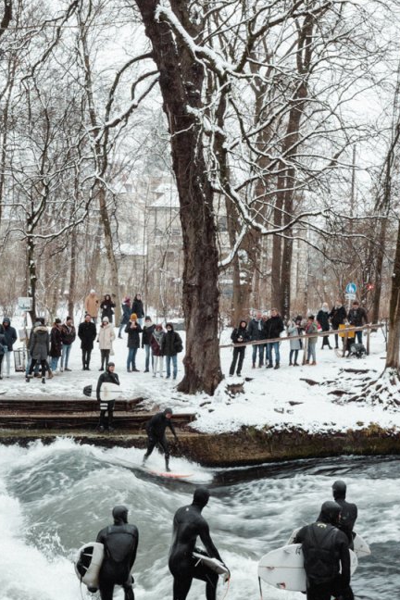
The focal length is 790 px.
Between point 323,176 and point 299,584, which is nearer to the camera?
point 299,584

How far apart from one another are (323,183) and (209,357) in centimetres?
519

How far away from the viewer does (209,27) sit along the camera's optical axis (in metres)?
18.2

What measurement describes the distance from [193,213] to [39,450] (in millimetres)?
6749

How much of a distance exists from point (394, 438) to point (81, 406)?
7.64 metres

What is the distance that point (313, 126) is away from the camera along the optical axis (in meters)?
20.3

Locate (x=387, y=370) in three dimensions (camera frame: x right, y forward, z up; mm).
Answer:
(5037, 21368, -1913)

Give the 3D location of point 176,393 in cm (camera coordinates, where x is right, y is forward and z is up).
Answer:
(-62, 2046, -242)

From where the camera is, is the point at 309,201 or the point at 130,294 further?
the point at 130,294

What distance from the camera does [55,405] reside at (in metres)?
19.2

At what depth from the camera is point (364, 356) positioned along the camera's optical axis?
2556 centimetres

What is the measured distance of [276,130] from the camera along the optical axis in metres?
23.0

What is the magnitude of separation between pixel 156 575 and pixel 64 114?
16.1 metres

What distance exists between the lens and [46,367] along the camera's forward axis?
2264 centimetres

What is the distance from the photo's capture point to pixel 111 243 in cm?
2831

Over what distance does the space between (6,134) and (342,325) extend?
13.2 metres

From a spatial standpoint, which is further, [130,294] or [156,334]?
[130,294]

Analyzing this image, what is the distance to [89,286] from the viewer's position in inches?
1829

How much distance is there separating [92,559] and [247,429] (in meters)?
11.0

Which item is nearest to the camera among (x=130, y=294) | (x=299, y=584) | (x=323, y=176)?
(x=299, y=584)

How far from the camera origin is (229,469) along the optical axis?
17.9 meters

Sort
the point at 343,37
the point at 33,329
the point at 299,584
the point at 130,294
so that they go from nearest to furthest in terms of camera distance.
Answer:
the point at 299,584 → the point at 343,37 → the point at 33,329 → the point at 130,294

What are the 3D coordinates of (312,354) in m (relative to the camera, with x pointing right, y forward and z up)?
(3.55, 25.07, -1.72)
